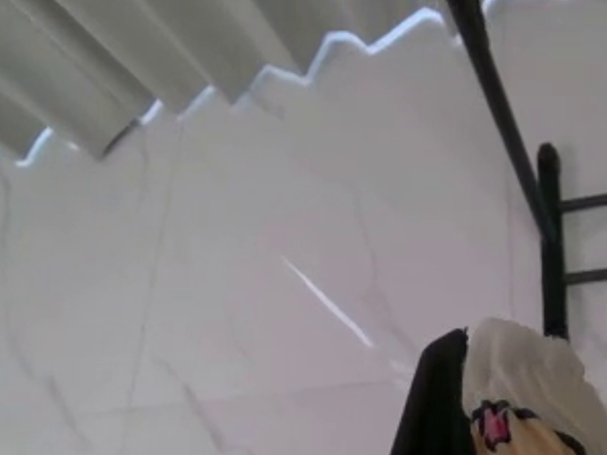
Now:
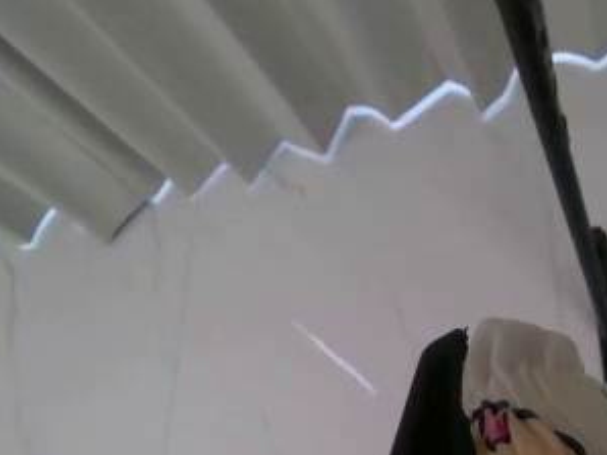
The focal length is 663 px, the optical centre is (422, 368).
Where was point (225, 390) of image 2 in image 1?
[197, 295]
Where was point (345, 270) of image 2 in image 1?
[315, 185]
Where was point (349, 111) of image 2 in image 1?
[329, 36]
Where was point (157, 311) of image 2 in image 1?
[140, 223]
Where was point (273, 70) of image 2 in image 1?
out of view
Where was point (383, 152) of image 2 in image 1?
[360, 74]
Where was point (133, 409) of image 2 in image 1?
[113, 312]
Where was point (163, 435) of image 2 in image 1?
[139, 336]
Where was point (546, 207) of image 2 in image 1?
hidden
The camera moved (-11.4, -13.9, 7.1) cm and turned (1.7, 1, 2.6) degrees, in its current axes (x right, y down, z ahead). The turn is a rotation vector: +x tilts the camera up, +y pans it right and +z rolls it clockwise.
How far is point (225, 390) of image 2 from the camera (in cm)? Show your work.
Match in image 1: (197, 295)
Lens distortion: small
Without the rotation = (197, 295) rotated by (-1.7, -1, -2.6) degrees = (182, 325)
Parallax in y = 325 - 390 = -65 px
Pixels from centre = 325 - 368 = -43 px
Depth = (focal length * move down - pixels from centre * move ahead) / parallax = (663 * (-13.9) - (-43) * 7.1) / (-65) = (-9215.7 - (-305.3)) / (-65) = -8910.4 / (-65) = 137.1 cm
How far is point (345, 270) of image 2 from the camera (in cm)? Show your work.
Match in image 1: (315, 185)
Lens distortion: small
Without the rotation = (315, 185) rotated by (-1.7, -1, -2.6) degrees = (296, 211)
Parallax in y = 211 - 270 = -59 px
Pixels from centre = 211 - 368 = -157 px
Depth = (focal length * move down - pixels from centre * move ahead) / parallax = (663 * (-13.9) - (-157) * 7.1) / (-59) = (-9215.7 - (-1114.7)) / (-59) = -8101 / (-59) = 137.3 cm
